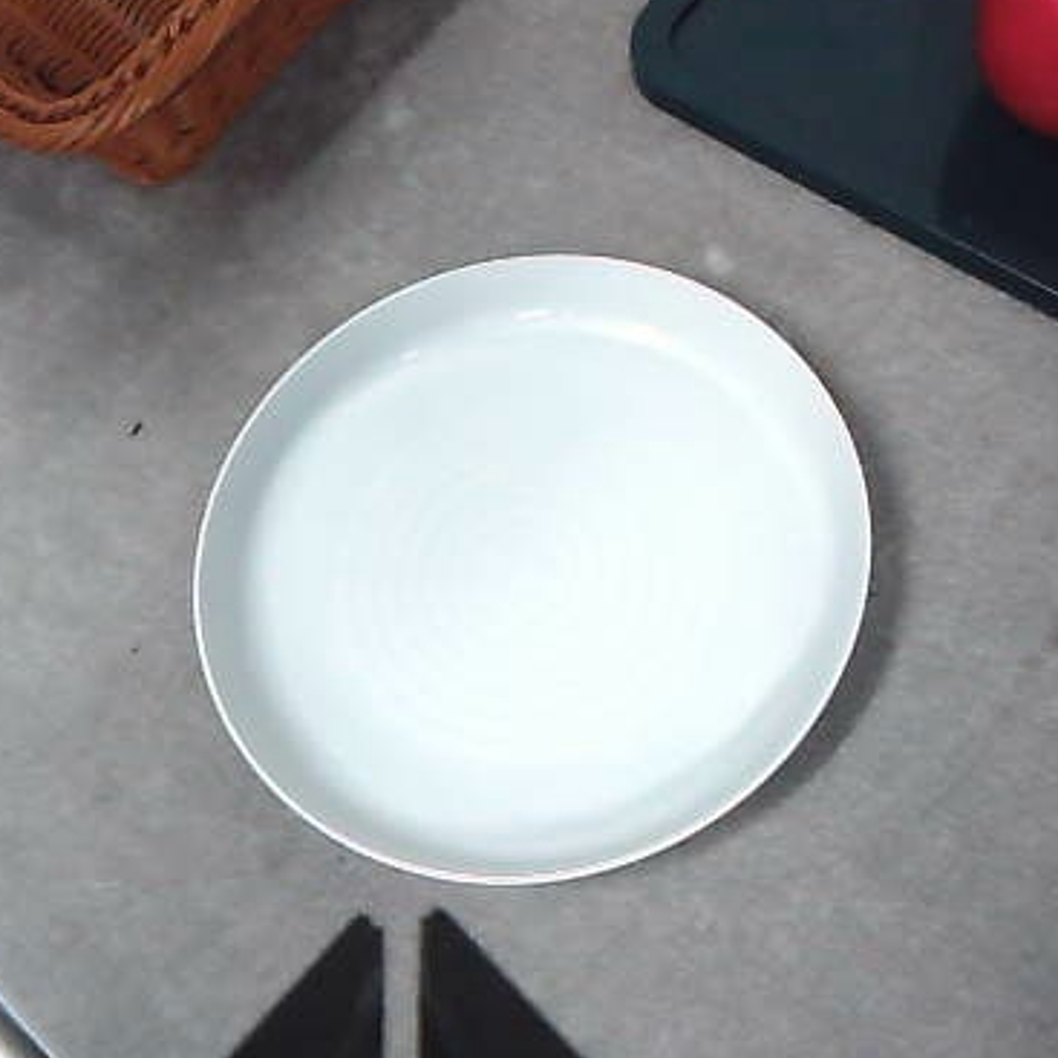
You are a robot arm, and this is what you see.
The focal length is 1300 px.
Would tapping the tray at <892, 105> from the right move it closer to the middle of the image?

yes

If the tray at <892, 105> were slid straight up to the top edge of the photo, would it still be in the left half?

no

